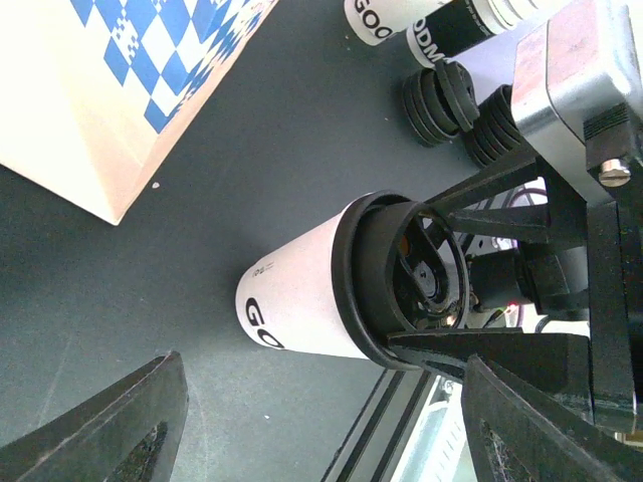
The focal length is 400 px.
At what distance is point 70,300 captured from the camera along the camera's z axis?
0.197 meters

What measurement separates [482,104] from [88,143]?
509mm

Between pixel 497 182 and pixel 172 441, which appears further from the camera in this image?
pixel 497 182

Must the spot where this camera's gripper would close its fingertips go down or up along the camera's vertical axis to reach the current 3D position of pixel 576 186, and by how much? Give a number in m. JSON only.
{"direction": "up", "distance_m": 0.048}

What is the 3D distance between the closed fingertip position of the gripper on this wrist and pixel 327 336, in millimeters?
94

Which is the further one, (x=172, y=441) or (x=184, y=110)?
(x=184, y=110)

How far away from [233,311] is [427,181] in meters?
0.297

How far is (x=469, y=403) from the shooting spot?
0.091m

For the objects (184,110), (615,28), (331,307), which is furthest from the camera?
(331,307)

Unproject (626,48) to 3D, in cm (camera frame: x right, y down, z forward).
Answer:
(6.4, -4.1, 8.2)

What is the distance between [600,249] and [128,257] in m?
0.219

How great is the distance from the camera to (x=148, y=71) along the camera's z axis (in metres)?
0.124

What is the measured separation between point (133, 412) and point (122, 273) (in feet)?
0.542

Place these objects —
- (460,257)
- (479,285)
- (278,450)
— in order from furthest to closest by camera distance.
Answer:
(479,285)
(278,450)
(460,257)

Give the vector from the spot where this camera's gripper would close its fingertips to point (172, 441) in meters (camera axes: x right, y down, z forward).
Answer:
(-0.035, 0.012, -0.007)

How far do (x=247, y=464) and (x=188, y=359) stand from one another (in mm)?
75

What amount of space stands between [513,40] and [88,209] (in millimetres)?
614

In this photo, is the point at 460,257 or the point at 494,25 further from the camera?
the point at 494,25

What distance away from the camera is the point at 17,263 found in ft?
0.608

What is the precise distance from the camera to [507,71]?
1.979 feet

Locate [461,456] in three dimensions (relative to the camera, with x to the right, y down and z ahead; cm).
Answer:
(13.5, 20.8, 38.1)

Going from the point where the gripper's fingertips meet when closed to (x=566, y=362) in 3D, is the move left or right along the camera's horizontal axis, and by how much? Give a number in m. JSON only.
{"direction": "right", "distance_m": 0.067}

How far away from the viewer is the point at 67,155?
0.187 meters

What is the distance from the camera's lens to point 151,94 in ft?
0.424

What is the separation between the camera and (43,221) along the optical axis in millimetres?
196

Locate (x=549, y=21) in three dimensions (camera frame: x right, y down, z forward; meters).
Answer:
(0.061, -0.060, 0.105)

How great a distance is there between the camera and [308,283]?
0.189 meters
